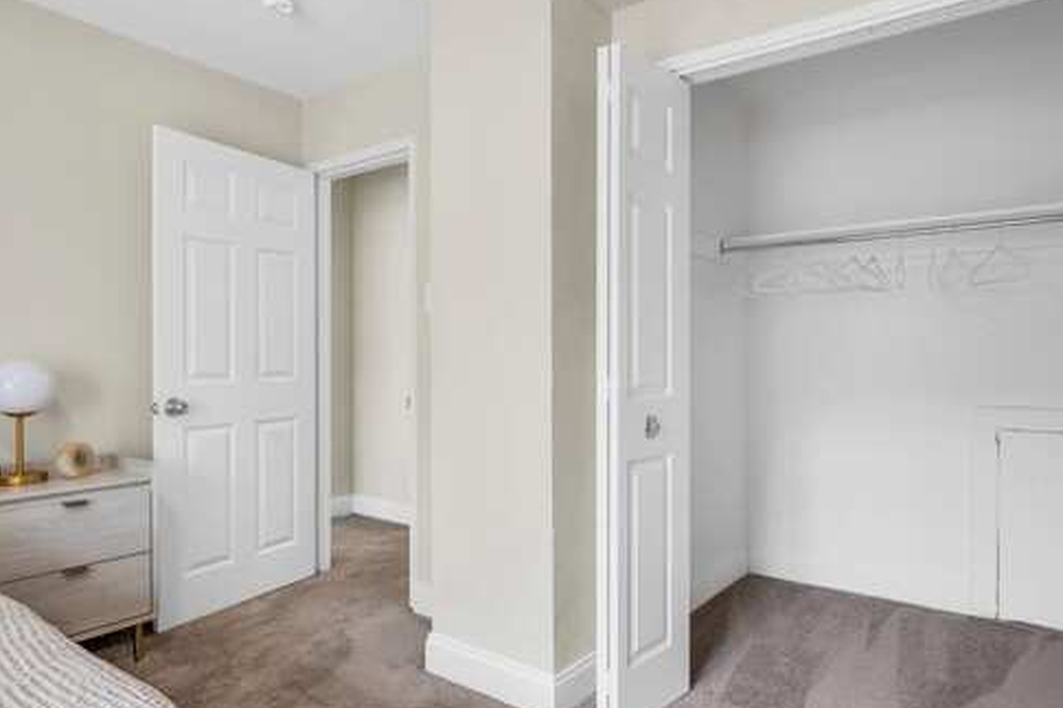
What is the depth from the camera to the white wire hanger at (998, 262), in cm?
284.4
